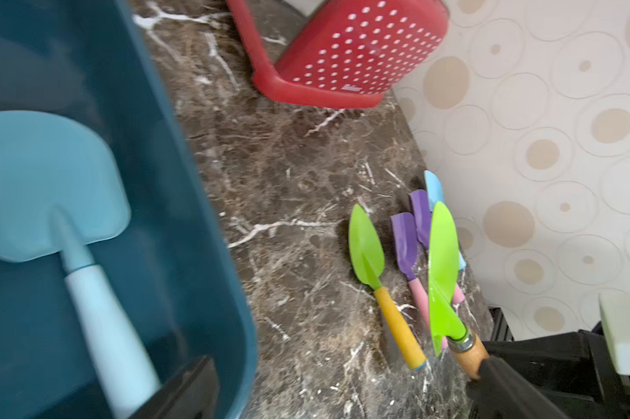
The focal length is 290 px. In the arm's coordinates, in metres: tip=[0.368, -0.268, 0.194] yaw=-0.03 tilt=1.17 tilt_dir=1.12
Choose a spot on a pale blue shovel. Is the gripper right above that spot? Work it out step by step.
Pale blue shovel: pixel (41, 182)
Going straight down, the gripper lands at: (167, 381)
Gap right in the image ~ -0.107 m
Gap up in the image ~ 0.100 m
Image right, in the arm's axes = (cos(yaw), sin(yaw)) = (cos(-0.03), sin(-0.03)) = (1.000, -0.030)
Image up, in the arm's axes = (-sin(yaw), cos(yaw)) = (0.030, 1.000)
Move = gap right * image right + gap up * image up = -0.107 * (1.000, -0.030) + 0.100 * (0.030, 1.000) = (-0.104, 0.103) m
Target = tip + move = (0.368, -0.268) + (-0.104, 0.103) = (0.264, -0.165) m
Length of the move = sqrt((-0.104)**2 + 0.103**2) = 0.146 m
Lined up (within 0.02 m)? 0.146 >= 0.02, so no
